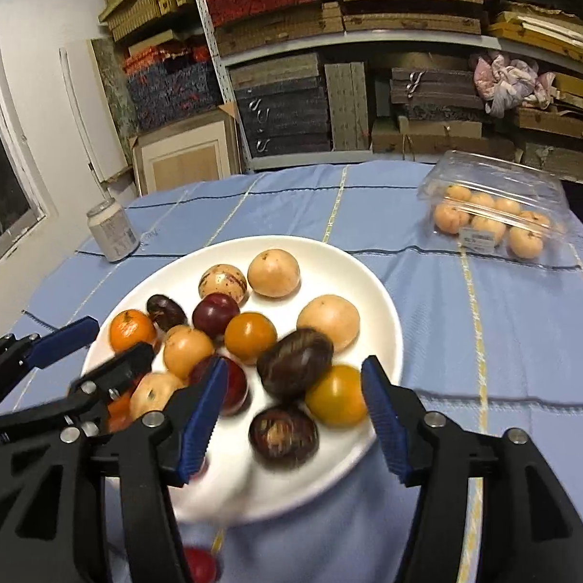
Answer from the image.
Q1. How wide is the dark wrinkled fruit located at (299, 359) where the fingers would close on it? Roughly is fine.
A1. 3 centimetres

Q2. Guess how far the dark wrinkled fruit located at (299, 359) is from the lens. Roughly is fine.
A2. 15 centimetres

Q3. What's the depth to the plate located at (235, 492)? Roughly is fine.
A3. 14 centimetres

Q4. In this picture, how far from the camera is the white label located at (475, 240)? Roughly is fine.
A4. 26 centimetres

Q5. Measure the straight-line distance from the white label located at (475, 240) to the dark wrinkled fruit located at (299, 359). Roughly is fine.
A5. 23 centimetres

